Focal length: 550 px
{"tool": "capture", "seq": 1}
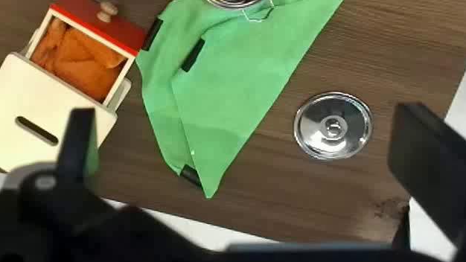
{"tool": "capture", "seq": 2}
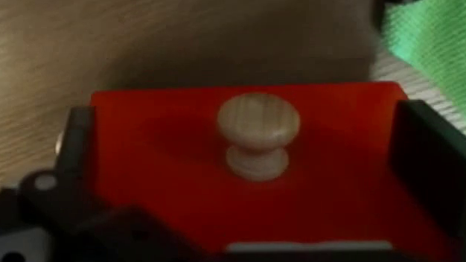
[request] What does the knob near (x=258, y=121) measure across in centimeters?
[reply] 2.1 centimetres
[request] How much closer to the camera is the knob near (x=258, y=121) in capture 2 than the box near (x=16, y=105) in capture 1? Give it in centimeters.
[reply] 50.5 centimetres
